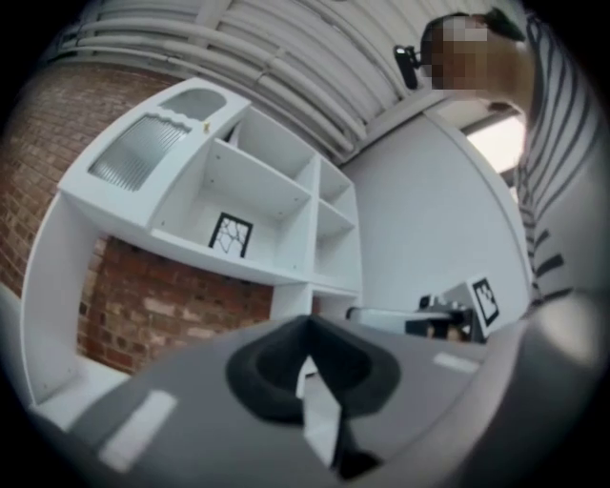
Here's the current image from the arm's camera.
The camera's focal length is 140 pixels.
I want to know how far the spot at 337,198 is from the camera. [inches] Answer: approximately 34.7 in
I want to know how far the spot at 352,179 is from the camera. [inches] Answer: approximately 53.8 in
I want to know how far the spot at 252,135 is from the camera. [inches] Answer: approximately 23.0 in
